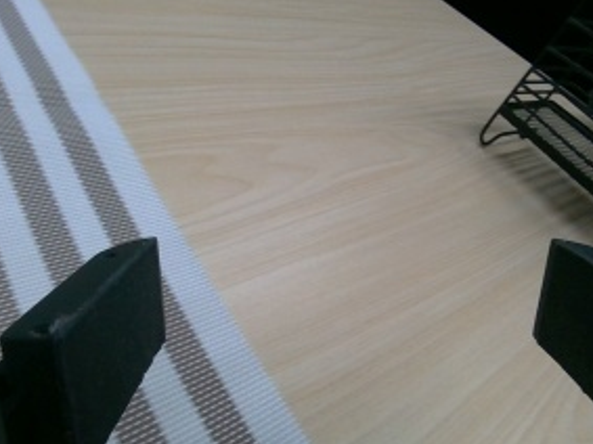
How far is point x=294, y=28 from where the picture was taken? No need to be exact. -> I'd say 37 centimetres.
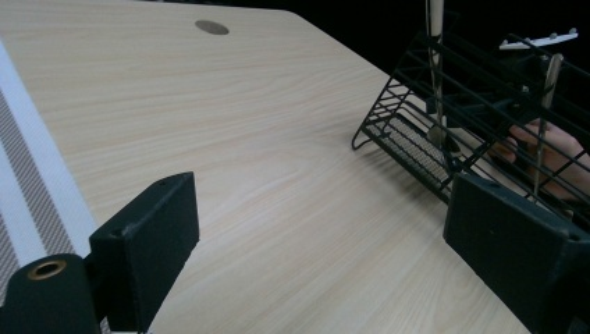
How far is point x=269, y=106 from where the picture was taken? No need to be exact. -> I'd say 34 centimetres.
